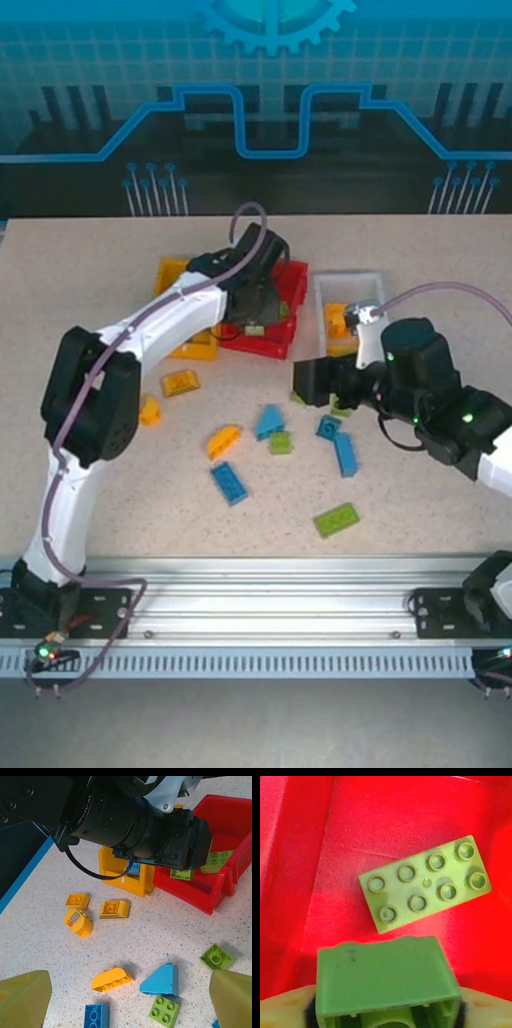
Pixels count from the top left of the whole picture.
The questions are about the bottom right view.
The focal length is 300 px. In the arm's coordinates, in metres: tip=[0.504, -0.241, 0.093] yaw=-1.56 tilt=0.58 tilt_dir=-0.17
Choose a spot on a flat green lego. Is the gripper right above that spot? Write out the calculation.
Flat green lego: at (427, 882)
Going straight down, the gripper lands at: (385, 1001)
Gap right in the image ≈ 0.026 m
Gap up in the image ≈ 0.045 m
Image right, in the arm's axes = (cos(yaw), sin(yaw)) = (cos(-1.56), sin(-1.56)) = (0.011, -1.000)
Image up, in the arm's axes = (-sin(yaw), cos(yaw)) = (1.000, 0.011)
Move = gap right × image right + gap up × image up = 0.026 × (0.011, -1.000) + 0.045 × (1.000, 0.011) = (0.045, -0.026) m
New position = tip + move = (0.504, -0.241) + (0.045, -0.026) = (0.549, -0.267) m
Length of the move = √(0.045² + (-0.026)²) = 0.052 m
Lined up (within 0.02 m)? 0.052 ≥ 0.02, so no
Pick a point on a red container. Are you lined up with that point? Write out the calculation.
Red container: at (288, 822)
Going straight down, the gripper lands at: (385, 1001)
Gap right in the image ≈ -0.033 m
Gap up in the image ≈ 0.059 m
Image right, in the arm's axes = (cos(yaw), sin(yaw)) = (cos(-1.56), sin(-1.56)) = (0.011, -1.000)
Image up, in the arm's axes = (-sin(yaw), cos(yaw)) = (1.000, 0.011)
Move = gap right × image right + gap up × image up = -0.033 × (0.011, -1.000) + 0.059 × (1.000, 0.011) = (0.059, 0.034) m
New position = tip + move = (0.504, -0.241) + (0.059, 0.034) = (0.563, -0.207) m
Length of the move = √(0.059² + 0.034²) = 0.068 m
Lined up (within 0.02 m)? 0.068 ≥ 0.02, so no
